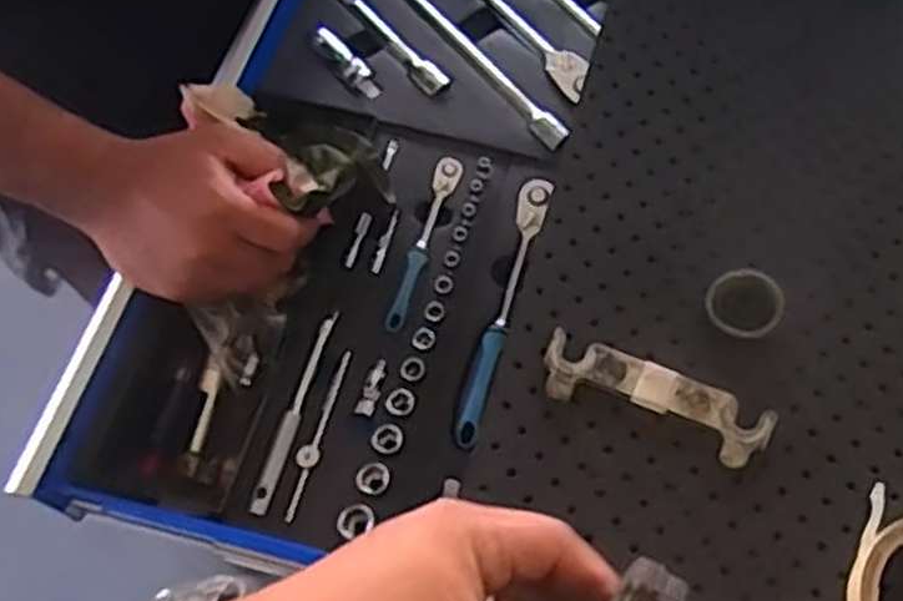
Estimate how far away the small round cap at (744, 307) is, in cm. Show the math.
Edge pixels: (703, 302), (785, 302)
Real span ~ 4.3 cm
Apparent span = 785 - 703 = 82 px
Focal length ~ 950 px
Depth = focal length * real span / apparent span = 950 * 4.3 / 82 = 49.8 cm
